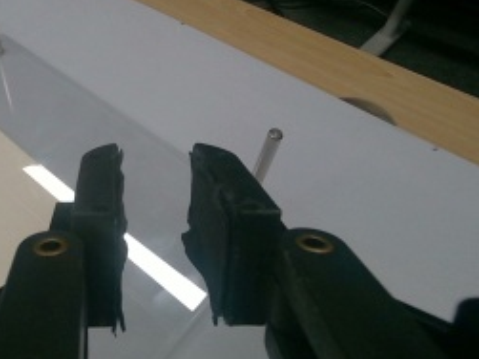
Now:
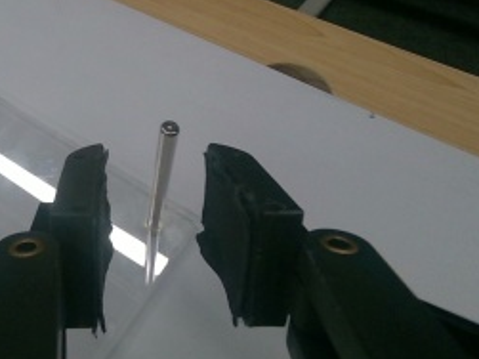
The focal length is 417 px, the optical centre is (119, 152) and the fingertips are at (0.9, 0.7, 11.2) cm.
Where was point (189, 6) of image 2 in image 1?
[267, 42]
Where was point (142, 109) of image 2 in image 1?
[226, 126]
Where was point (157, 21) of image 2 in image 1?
[241, 53]
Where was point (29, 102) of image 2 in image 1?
[134, 111]
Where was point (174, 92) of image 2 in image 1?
[253, 115]
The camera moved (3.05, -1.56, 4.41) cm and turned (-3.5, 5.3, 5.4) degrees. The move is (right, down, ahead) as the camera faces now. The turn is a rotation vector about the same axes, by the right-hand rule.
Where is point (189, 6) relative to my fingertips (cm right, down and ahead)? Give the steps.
Same point in image 1: (267, 42)
Lens distortion: small
Without the rotation = (267, 42) rotated by (3.5, -5.3, -5.4) degrees = (215, 6)
Shift in x = 215 - 189 = 26 px
Pixels from centre = 215 - 119 = 96 px
Depth = (focal length * move right - pixels from centre * move ahead) / shift = (417 * 3.05 - 96 * 4.41) / 26 = (1271.85 - 423.36) / 26 = 848.49 / 26 = 32.6 cm
Right of the camera = (x - centre x) * depth / focal length = (189 - 119) * 32.6 / 417 = 5.5 cm
Down from the camera = (y - centre y) * depth / focal length = (6 - 152) * 32.6 / 417 = -11.4 cm
From the fingertips = (right, down, depth) - fingertips = (5.5, -11.4, 32.6) - (0.9, 0.7, 11.2) = (4.6, -12.1, 21.4) cm
Would closing now pinch that exact spot? no
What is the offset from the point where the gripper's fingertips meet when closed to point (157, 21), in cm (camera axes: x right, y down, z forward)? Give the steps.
Same point in image 1: (241, 53)
Lens distortion: small
Without the rotation = (241, 53) rotated by (3.5, -5.3, -5.4) degrees = (191, 19)
Shift in x = 191 - 157 = 34 px
Pixels from centre = 191 - 119 = 72 px
Depth = (focal length * move right - pixels from centre * move ahead) / shift = (417 * 3.05 - 72 * 4.41) / 34 = (1271.85 - 317.52) / 34 = 954.33 / 34 = 28.1 cm
Right of the camera = (x - centre x) * depth / focal length = (157 - 119) * 28.1 / 417 = 2.6 cm
Down from the camera = (y - centre y) * depth / focal length = (21 - 152) * 28.1 / 417 = -8.8 cm
From the fingertips = (right, down, depth) - fingertips = (2.6, -8.8, 28.1) - (0.9, 0.7, 11.2) = (1.7, -9.5, 16.9) cm
Would closing now pinch that exact spot? no
